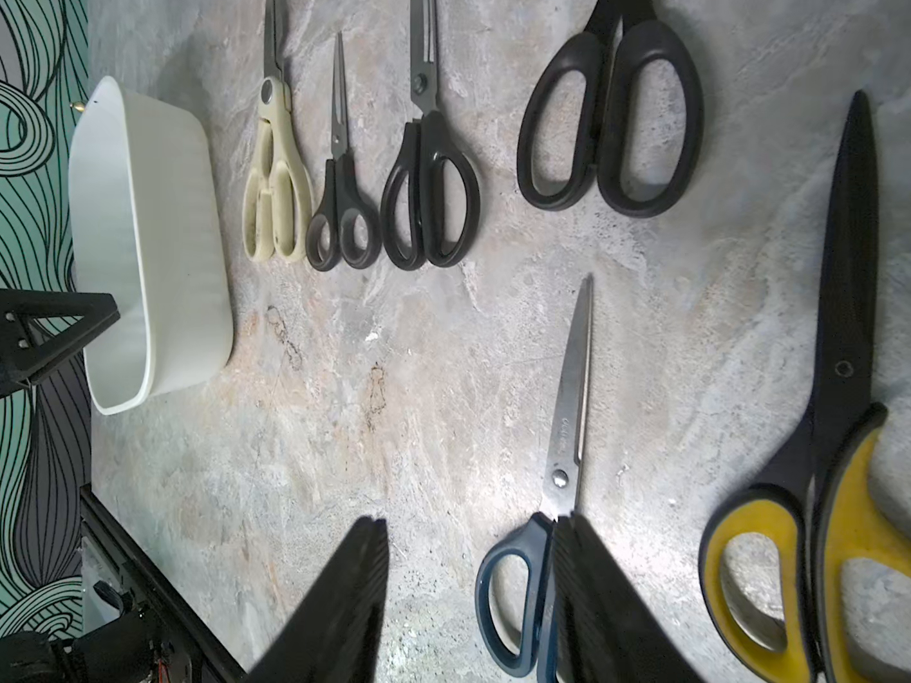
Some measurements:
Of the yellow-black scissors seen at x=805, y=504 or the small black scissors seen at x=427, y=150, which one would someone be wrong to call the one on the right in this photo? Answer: the small black scissors
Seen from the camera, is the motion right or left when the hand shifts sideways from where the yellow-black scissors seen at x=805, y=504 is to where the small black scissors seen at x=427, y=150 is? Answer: left
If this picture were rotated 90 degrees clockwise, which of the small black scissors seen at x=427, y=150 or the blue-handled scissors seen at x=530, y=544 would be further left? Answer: the blue-handled scissors
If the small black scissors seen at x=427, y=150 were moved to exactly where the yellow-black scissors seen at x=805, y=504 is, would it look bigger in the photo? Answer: yes
